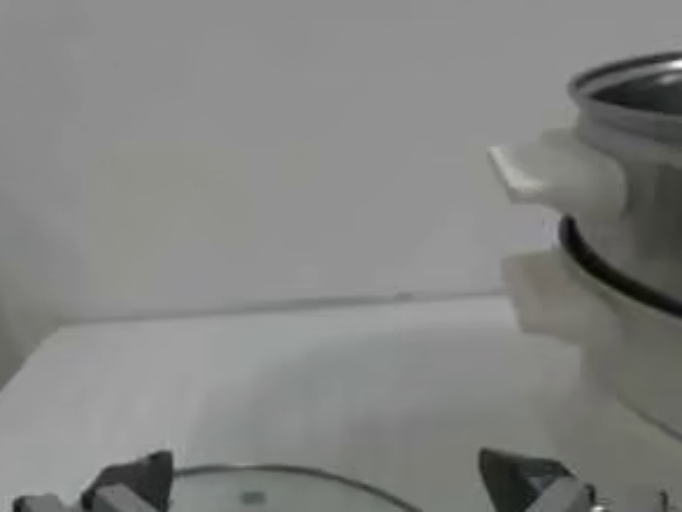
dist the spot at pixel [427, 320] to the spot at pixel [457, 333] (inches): 1.5
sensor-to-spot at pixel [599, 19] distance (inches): 24.5
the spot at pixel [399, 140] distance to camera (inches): 25.9
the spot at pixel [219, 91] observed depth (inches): 25.4
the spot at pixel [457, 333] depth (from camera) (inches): 24.8
